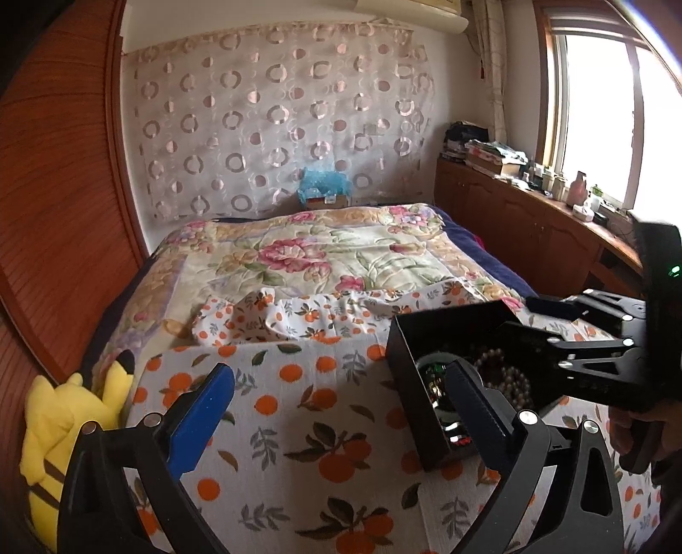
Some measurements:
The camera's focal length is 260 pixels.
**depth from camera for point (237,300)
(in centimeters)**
76.1 centimeters.

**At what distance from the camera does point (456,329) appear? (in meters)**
0.239 meters.

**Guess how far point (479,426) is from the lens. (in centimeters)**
7.2 centimeters.

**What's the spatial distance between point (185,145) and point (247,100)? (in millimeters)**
548 millimeters.

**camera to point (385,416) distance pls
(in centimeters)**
20.4 centimeters.

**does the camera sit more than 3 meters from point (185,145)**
No.

